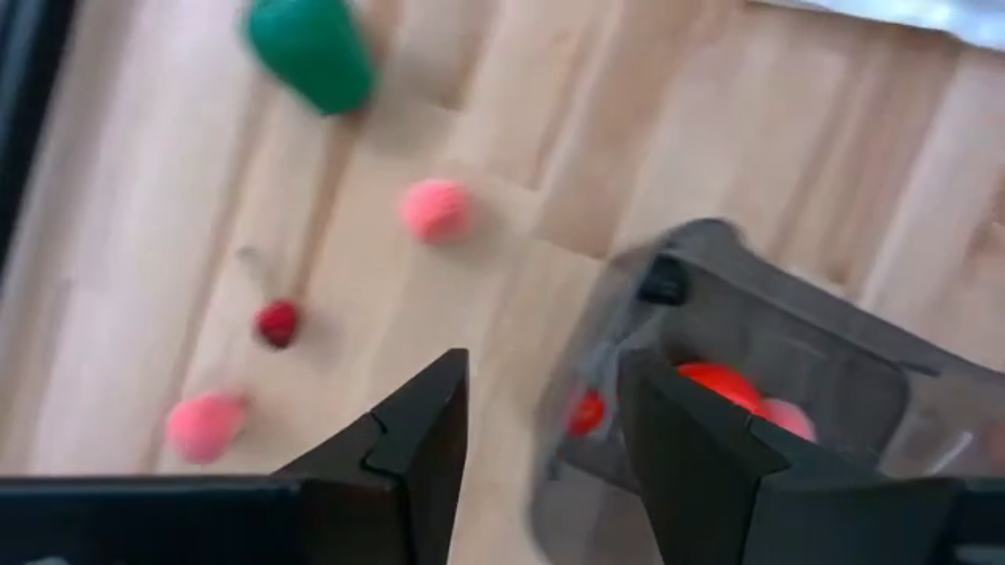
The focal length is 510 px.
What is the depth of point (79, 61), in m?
0.238
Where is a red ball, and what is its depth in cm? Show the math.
Pixel: (277, 320)
Endpoints: (277, 300), (277, 347)
Apparent size = 347 - 300 = 47 px
Actual size: about 2.3 cm
Distance from the camera = focal length * actual size / apparent size = 510 * 2.3 / 47 = 25.0 cm
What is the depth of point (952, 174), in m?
0.258
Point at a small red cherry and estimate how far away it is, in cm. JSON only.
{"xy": [588, 416], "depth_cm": 24.2}
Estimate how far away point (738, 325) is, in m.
0.261
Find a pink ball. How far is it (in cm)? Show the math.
Pixel: (434, 209)
Endpoints: (434, 179), (434, 242)
Apparent size = 242 - 179 = 63 px
Actual size: about 3.0 cm
Distance from the camera = focal length * actual size / apparent size = 510 * 3.0 / 63 = 24.3 cm
